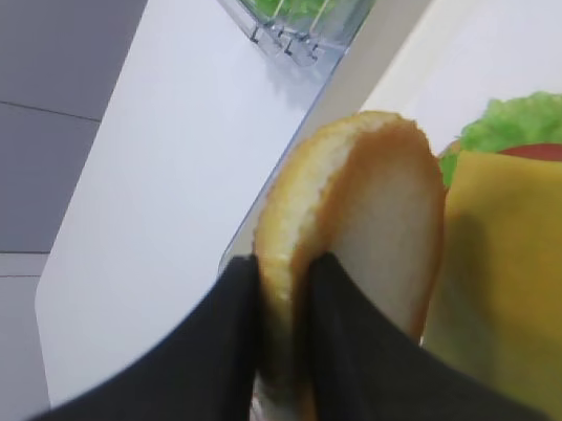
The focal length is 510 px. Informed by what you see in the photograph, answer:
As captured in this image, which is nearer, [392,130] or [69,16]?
[392,130]

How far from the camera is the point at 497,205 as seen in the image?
7.00 inches

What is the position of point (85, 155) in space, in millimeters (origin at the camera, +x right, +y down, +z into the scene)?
(-287, -81, 752)

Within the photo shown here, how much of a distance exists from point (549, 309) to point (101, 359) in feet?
1.64

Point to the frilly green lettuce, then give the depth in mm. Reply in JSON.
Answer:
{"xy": [533, 123], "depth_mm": 193}

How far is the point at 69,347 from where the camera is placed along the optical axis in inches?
25.08

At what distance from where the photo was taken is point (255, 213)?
0.32 meters

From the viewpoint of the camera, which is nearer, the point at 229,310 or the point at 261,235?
the point at 229,310

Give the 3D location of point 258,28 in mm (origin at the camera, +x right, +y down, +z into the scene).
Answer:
(-11, -92, 257)

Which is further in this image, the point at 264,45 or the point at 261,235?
the point at 264,45

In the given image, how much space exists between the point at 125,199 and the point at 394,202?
1.476 ft

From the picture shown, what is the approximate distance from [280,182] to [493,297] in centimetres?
9.8

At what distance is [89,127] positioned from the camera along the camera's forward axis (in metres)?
0.72

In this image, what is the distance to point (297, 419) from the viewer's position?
11.9cm

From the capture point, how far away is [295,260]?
11.1 cm

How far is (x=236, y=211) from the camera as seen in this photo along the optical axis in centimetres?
38.5

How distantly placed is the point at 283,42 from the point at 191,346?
8.00 inches

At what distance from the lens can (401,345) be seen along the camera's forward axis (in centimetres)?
8.0
